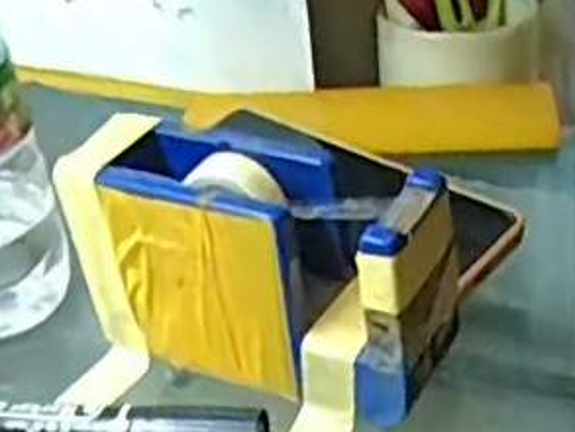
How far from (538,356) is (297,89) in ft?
0.707

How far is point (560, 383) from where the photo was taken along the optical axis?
24.91 inches

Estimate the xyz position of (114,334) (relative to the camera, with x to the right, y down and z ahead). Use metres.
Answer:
(-0.067, 0.046, 0.431)

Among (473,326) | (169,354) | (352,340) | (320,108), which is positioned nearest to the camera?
(352,340)

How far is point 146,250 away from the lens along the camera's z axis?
15.44 inches

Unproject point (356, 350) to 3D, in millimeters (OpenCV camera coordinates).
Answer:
(23, 45, 371)

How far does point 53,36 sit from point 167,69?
76 millimetres

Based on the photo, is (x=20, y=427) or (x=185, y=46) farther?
(x=185, y=46)

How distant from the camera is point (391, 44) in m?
0.585

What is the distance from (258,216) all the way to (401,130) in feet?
0.770

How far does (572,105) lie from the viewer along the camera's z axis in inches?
22.05

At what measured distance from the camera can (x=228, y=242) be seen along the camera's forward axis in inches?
14.57

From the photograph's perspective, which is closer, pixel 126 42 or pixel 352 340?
pixel 352 340

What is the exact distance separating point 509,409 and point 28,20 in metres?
0.355

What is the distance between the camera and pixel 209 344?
15.78 inches

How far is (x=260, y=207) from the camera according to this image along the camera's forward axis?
1.184ft

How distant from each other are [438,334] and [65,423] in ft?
0.433

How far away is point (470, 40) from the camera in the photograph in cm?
56.4

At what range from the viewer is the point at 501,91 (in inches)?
21.99

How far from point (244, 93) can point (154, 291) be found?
21.5 cm

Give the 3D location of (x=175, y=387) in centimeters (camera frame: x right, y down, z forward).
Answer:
(-4.3, 6.6, 42.2)

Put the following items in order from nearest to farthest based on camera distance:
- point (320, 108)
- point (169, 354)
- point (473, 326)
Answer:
1. point (169, 354)
2. point (320, 108)
3. point (473, 326)

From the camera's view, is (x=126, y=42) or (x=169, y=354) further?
(x=126, y=42)
